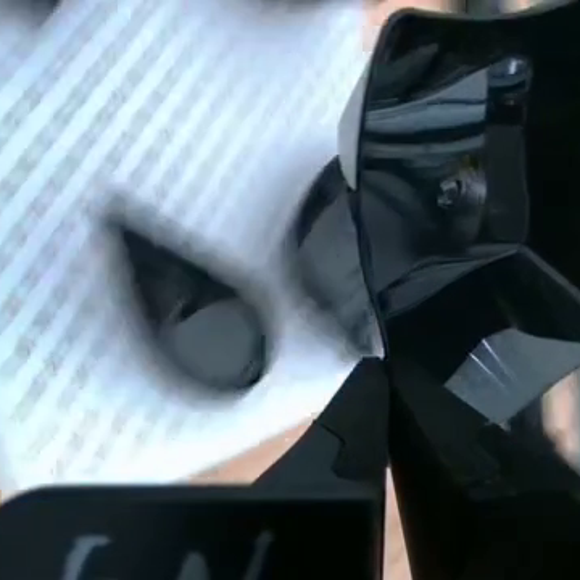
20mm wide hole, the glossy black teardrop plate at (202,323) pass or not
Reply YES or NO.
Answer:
NO.
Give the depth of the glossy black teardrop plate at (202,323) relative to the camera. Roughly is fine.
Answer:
213mm.
